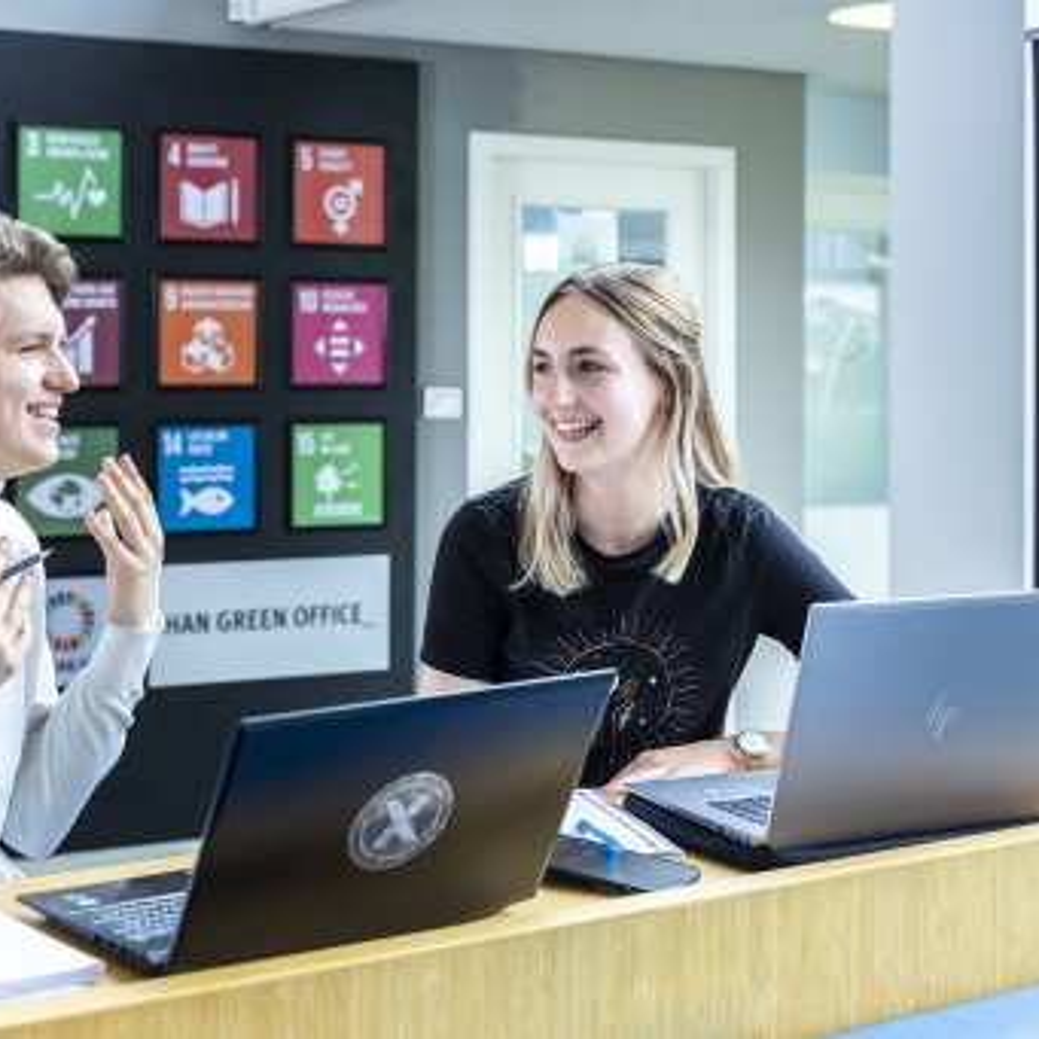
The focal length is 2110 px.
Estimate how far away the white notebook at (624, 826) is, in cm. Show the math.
Edges: (562, 819), (683, 851)
Real size ≈ 12.0 cm
Size in pixels = √((683 - 562)² + (851 - 819)²) = 125 px
Distance = focal length · real size / size in pixels = 2110 · 12.0 / 125 = 202.6 cm
